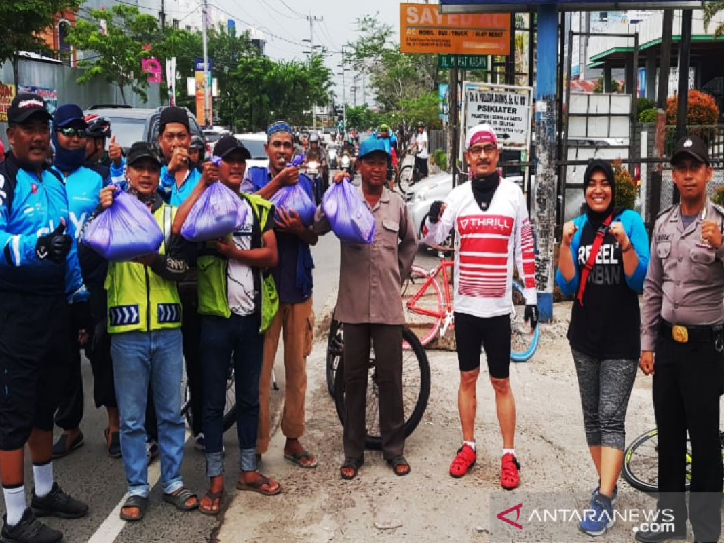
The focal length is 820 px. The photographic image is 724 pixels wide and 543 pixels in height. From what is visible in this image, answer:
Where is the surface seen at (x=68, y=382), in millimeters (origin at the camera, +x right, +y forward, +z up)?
(-1718, 4810, -649)

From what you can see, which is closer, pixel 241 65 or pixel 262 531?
pixel 262 531

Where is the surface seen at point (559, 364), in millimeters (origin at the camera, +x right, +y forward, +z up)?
(1763, 7323, -827)

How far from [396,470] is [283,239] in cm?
159

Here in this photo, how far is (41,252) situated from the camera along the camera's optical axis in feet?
13.1

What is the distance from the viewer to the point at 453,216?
5036mm

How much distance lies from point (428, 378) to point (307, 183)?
4.96 ft

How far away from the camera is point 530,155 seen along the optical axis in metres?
10.6

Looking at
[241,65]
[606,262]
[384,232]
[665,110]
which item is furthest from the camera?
[241,65]

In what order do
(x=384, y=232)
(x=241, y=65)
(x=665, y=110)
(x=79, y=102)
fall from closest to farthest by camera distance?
1. (x=384, y=232)
2. (x=665, y=110)
3. (x=79, y=102)
4. (x=241, y=65)

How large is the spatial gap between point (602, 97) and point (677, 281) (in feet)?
31.4

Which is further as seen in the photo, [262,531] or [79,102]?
[79,102]

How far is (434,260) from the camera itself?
13.3 meters

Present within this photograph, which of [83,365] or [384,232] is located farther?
[83,365]

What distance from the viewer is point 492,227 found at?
488 cm

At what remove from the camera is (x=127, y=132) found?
13.7 meters

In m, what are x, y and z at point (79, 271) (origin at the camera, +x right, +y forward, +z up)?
(-1.56, 4.54, 0.00)

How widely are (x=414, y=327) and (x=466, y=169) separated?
4.27 meters

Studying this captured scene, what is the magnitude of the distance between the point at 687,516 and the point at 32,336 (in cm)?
348

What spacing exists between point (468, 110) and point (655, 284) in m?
4.77

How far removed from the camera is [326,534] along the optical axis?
430 centimetres

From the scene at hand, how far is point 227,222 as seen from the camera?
4367mm

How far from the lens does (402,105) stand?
41.1 m
